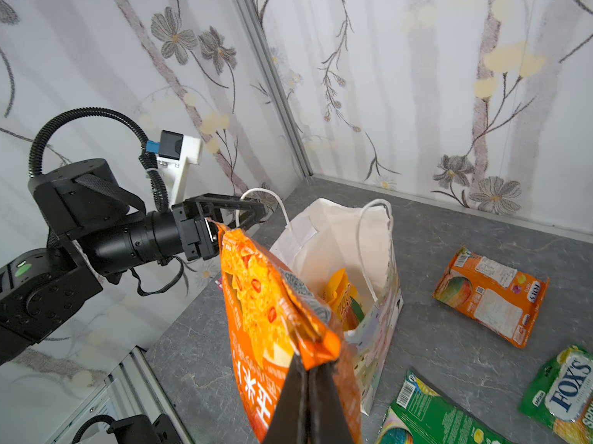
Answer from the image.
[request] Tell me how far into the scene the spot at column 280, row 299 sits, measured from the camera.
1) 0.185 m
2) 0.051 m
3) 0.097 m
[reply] 3) 0.097 m
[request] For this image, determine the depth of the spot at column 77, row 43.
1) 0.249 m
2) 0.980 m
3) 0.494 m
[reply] 3) 0.494 m
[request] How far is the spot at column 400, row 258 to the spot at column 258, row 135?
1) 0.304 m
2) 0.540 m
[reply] 2) 0.540 m
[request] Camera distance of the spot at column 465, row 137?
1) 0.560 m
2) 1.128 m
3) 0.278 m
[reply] 1) 0.560 m
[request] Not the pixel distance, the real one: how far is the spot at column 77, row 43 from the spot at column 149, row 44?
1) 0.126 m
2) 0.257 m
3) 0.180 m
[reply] 1) 0.126 m
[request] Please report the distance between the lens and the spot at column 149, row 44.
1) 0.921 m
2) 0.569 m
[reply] 2) 0.569 m
